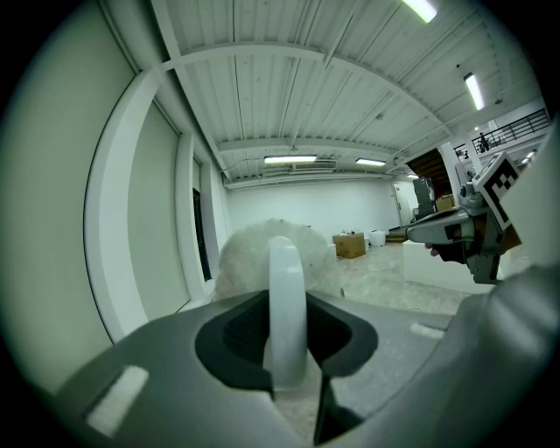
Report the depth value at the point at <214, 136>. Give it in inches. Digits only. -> 74.1
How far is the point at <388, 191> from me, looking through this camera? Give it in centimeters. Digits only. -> 421.8
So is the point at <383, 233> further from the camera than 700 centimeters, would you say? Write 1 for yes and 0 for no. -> 0
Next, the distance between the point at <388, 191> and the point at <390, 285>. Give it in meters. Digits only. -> 4.441
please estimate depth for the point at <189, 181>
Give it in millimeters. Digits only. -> 1295
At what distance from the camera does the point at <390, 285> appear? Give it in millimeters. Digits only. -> 1433
